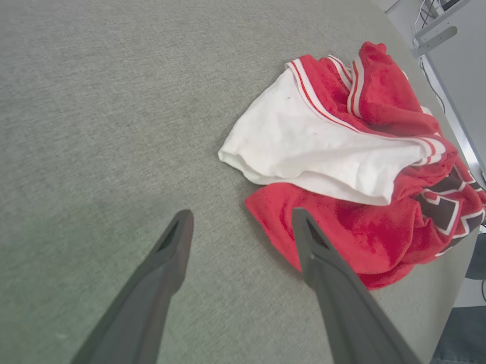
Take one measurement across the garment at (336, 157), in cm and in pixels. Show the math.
True size ≈ 20.0 cm
Edges: (280, 76), (412, 265)
Apparent size = sqrt((412 - 280)^2 + (265 - 76)^2) = 231 px
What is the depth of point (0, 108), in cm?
12.4
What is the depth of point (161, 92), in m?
0.173
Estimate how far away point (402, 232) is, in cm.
18.5
